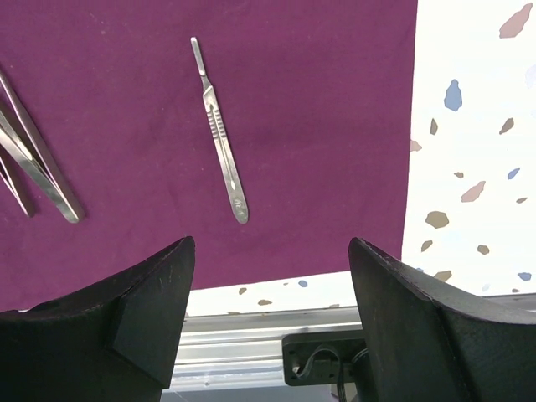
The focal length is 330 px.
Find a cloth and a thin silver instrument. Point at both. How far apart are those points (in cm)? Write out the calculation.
Cloth: pixel (311, 77), depth ≈ 21.7 cm
Thin silver instrument: pixel (237, 198), depth ≈ 25.7 cm
Offset across the image ≈ 9.6 cm
Depth offset = 25.7 - 21.7 = 4.0 cm
Straight-line distance = √(offset across the image² + depth offset²) = √(9.6² + 4.0²) = 10.4 cm
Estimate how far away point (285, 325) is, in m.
0.328
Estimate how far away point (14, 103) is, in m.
0.215
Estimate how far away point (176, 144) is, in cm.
23.5
